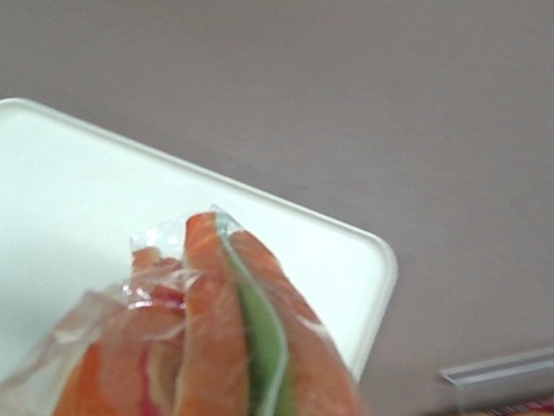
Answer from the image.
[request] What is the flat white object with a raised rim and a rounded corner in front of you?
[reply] It is a white tray.
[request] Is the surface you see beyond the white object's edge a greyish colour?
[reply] Yes, it is greyish.
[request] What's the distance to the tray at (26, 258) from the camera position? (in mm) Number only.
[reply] 439
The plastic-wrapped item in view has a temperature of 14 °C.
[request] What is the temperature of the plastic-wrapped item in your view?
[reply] 14 °C
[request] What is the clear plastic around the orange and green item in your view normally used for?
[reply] Wrapping and protecting things
